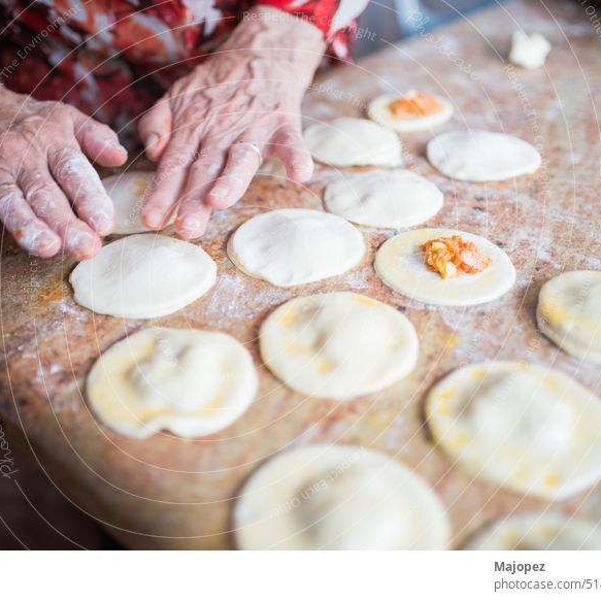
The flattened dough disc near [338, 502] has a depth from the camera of 48 centimeters.
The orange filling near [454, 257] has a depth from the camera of 57 centimeters.
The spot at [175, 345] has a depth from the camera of 54 centimeters.
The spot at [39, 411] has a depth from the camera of 52 centimeters.
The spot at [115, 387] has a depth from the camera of 52 centimeters.
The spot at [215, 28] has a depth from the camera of 73 centimeters.
